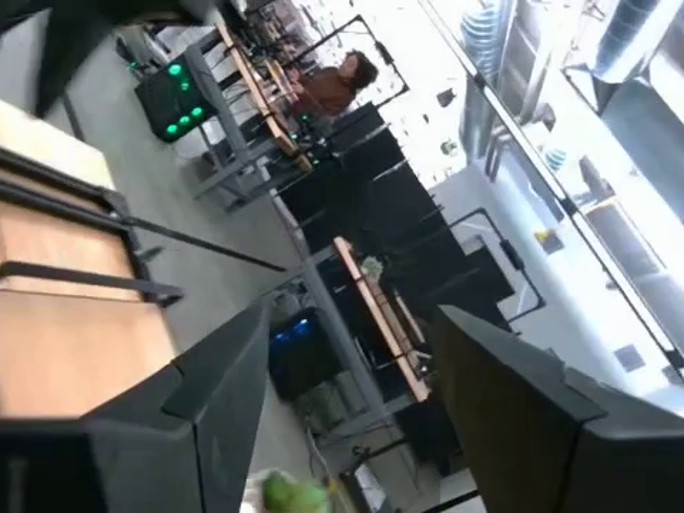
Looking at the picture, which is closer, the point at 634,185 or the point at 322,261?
the point at 322,261

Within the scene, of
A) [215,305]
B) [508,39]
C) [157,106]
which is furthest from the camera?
[508,39]

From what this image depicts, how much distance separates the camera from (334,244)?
10.120ft

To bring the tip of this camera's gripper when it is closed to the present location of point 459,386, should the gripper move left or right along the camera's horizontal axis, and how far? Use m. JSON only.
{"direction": "right", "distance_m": 0.022}

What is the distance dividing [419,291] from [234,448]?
365.1 centimetres

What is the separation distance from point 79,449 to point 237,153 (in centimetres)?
311.8

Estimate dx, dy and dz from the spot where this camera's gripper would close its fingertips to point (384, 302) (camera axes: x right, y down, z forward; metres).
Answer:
(0.270, 0.289, 3.025)

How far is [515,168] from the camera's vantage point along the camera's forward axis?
12.730 feet

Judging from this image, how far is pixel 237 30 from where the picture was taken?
3.203 meters

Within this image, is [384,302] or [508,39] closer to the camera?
[384,302]

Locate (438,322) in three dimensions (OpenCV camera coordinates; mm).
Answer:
(21, 15, 106)

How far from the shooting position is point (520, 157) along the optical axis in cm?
386.5

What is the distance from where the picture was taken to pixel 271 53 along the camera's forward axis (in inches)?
130.19

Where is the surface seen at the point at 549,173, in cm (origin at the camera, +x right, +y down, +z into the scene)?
(160.8, -65.2, 376.8)

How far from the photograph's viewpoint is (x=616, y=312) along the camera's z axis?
3.688 metres

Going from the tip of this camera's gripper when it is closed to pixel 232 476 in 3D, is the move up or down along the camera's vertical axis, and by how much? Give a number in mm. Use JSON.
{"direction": "down", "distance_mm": 23}

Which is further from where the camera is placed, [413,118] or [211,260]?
[413,118]

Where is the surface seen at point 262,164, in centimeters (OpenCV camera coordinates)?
(-55.4, -63.8, 319.5)

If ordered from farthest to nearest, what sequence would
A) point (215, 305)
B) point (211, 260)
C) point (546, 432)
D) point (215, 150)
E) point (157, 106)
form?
point (215, 150), point (157, 106), point (211, 260), point (215, 305), point (546, 432)

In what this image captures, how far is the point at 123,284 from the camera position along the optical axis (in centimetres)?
39.5

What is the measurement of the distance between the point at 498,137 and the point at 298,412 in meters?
2.704

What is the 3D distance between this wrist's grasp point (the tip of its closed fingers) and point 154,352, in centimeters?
36.4

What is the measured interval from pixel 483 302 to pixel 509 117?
59.21 inches

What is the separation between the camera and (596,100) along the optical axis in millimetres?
3350

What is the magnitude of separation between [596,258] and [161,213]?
3.205 metres

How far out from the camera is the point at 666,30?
103.86 inches

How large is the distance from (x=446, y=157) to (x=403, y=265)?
101.4 cm
